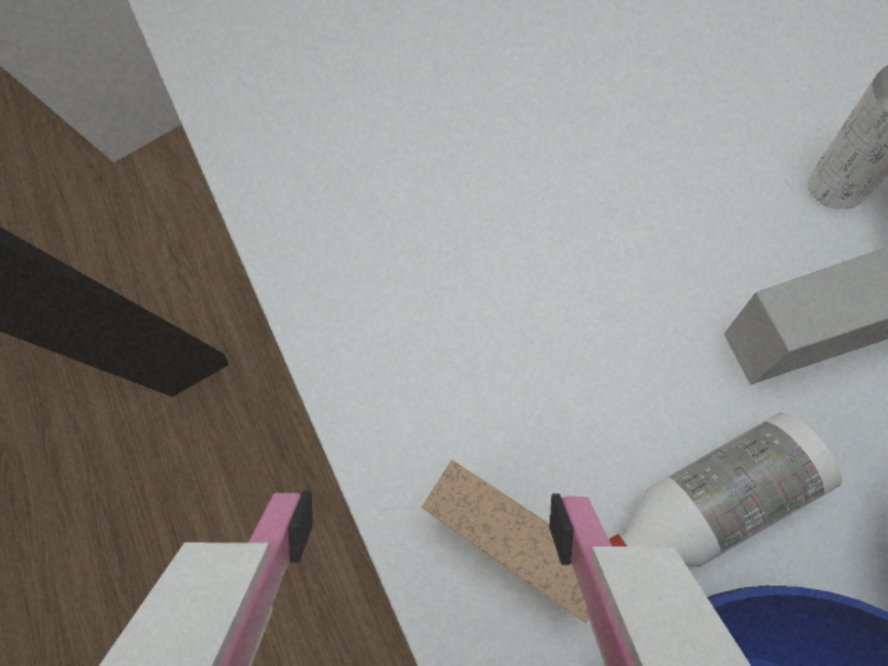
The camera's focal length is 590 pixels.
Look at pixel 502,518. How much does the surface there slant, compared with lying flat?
Around 0°.

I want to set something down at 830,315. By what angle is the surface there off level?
Around 0°.

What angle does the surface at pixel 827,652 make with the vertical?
Around 38°.

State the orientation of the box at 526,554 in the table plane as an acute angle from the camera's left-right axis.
Around 34°.

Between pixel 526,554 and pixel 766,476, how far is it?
Around 7.2 in.

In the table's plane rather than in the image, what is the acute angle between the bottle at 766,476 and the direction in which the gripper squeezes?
Around 29°.

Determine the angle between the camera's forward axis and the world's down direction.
Around 22°.

